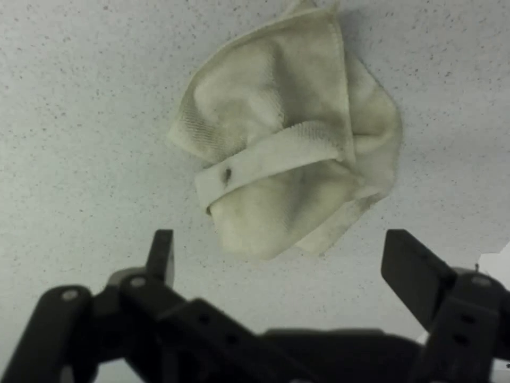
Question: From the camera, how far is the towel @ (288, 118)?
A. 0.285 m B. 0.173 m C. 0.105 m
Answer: A. 0.285 m

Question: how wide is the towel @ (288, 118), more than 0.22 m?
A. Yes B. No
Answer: B. No

